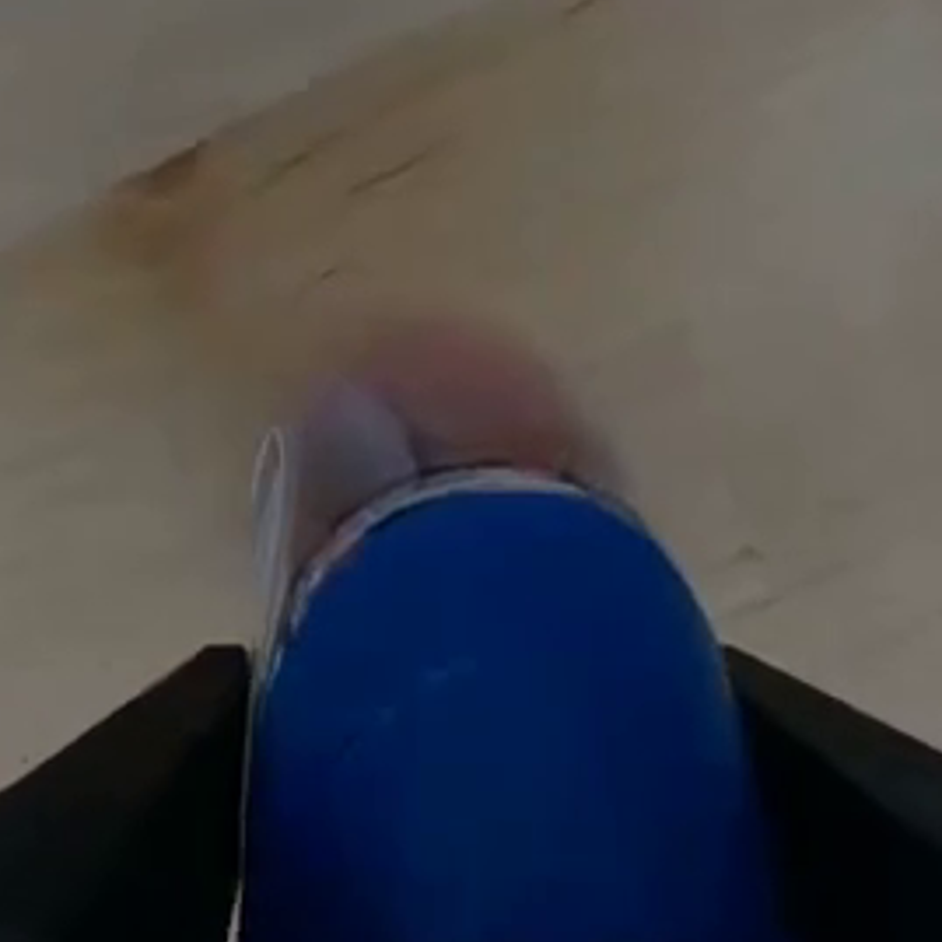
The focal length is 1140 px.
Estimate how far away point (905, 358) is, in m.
0.156
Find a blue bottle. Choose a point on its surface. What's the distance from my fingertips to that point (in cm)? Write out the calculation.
Where the fingertips would meet: at (477, 706), depth ≈ 11.0 cm
Blue bottle: at (499, 789), depth ≈ 7.7 cm
Forward = object depth - fingertip depth = 7.7 - 11.0 = -3.3 cm
Right of the fingertips ≈ -0.2 cm
Down from the fingertips ≈ 0.0 cm
Total distance = sqrt(forward^2 + right^2 + down^2) = sqrt((-3.3)^2 + (-0.2)^2 + 0.0^2) = 3.3 cm
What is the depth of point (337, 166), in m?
0.140
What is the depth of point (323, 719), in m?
0.082
